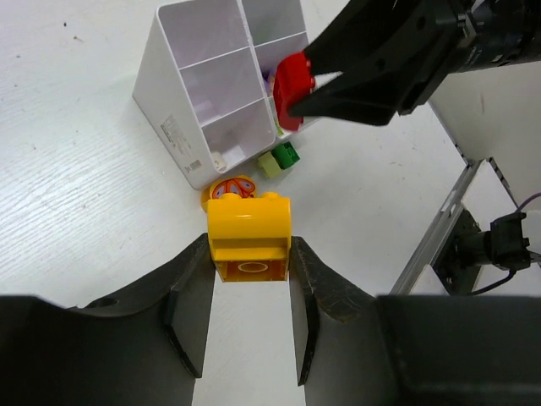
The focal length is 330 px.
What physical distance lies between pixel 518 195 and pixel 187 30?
0.880 m

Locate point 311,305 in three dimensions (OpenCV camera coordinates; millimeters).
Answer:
(11, 24, 80)

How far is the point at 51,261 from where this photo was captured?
31.1cm

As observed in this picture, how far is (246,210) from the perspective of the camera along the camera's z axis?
0.125m

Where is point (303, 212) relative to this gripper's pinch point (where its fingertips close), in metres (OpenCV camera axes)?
(0.062, -0.007, 0.332)

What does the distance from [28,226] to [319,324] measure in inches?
13.15

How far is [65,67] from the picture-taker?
0.359 metres

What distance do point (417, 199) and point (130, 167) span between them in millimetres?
516

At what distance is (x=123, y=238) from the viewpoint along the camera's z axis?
0.349 meters

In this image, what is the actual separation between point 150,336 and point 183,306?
0.97 inches

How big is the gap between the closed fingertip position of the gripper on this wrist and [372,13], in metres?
0.188

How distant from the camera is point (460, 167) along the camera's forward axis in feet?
2.468

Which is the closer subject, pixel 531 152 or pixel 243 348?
pixel 243 348

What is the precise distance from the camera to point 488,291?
2.198 feet

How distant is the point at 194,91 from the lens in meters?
0.420

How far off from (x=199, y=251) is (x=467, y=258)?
660mm

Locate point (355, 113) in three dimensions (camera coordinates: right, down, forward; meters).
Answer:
(0.072, -0.073, 0.262)

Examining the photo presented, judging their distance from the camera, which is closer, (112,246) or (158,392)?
(158,392)

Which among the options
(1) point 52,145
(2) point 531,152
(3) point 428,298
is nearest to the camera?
(3) point 428,298

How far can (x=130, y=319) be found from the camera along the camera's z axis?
58 millimetres

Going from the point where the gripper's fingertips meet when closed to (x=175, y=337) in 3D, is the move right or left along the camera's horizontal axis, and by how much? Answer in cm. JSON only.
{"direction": "left", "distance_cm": 1.7}

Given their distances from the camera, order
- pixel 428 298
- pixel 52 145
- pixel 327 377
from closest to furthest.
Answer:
pixel 428 298
pixel 327 377
pixel 52 145

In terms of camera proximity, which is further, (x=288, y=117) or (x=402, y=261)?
(x=402, y=261)

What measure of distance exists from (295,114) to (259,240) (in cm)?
15.9

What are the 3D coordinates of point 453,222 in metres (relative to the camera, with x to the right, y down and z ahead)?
(0.381, 0.032, 0.663)

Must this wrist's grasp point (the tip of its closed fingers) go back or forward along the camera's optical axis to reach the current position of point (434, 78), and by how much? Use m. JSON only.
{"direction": "forward", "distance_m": 0.072}

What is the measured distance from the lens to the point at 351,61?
0.881 ft
